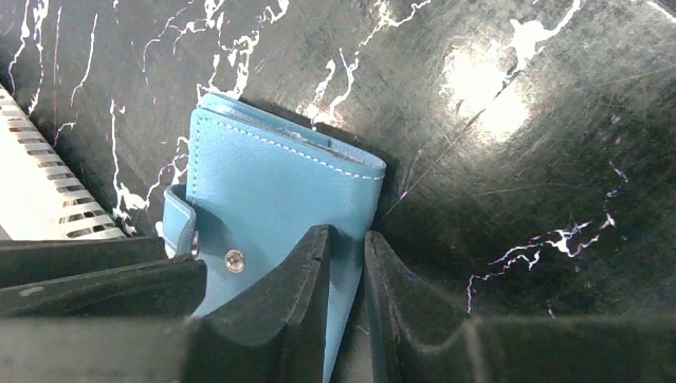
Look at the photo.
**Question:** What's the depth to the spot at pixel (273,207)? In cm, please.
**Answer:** about 15.6 cm

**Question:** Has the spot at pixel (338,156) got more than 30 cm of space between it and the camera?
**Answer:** nope

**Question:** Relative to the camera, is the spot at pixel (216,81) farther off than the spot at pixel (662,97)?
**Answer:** yep

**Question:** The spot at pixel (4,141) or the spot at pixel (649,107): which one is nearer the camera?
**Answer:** the spot at pixel (649,107)

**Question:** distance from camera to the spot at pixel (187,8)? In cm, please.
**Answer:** about 17.7 cm

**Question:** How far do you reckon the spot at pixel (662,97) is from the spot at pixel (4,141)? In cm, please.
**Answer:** about 28.9 cm

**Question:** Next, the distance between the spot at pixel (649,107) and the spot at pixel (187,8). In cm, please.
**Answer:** about 15.9 cm

